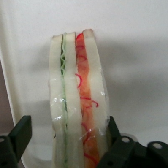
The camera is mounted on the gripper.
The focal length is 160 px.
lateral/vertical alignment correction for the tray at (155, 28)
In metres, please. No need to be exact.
Adjust 0.10m to the right and 0.09m up.
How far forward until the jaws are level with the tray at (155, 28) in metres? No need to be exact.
0.04m from the fingertips.
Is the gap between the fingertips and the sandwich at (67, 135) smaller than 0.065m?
yes
